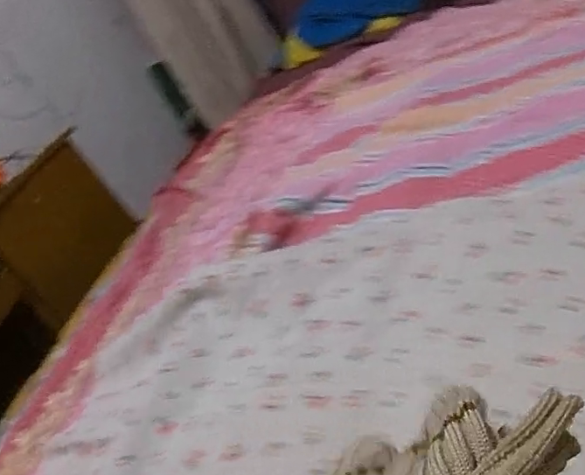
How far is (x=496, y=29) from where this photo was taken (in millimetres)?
864

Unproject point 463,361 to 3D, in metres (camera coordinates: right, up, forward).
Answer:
(0.100, -0.072, 0.369)

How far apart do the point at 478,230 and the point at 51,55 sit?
206.3 centimetres

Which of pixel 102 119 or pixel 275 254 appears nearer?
pixel 275 254

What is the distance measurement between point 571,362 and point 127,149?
7.185 feet

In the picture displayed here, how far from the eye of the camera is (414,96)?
78.7cm

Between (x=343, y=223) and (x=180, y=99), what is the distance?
6.507 ft

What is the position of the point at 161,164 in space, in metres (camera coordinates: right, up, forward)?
(-0.496, 0.283, 2.433)

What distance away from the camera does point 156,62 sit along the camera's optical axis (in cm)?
248.9

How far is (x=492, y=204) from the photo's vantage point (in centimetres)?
48.4

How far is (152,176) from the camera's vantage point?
2.396 metres

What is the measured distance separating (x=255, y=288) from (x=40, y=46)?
6.306ft

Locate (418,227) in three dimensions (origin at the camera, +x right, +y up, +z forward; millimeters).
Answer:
(99, 8, 517)

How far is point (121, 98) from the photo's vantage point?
2350 mm

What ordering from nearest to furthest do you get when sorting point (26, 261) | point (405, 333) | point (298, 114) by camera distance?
1. point (405, 333)
2. point (298, 114)
3. point (26, 261)

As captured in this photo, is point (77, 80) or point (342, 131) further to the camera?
point (77, 80)

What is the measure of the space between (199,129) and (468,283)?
2166 mm

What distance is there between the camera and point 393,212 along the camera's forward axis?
574 mm

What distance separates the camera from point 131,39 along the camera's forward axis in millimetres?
2417

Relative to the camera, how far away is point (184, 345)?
56.9 cm

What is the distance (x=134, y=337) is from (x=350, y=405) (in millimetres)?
334

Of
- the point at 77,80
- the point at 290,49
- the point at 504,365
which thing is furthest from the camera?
the point at 77,80

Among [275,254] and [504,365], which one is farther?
[275,254]
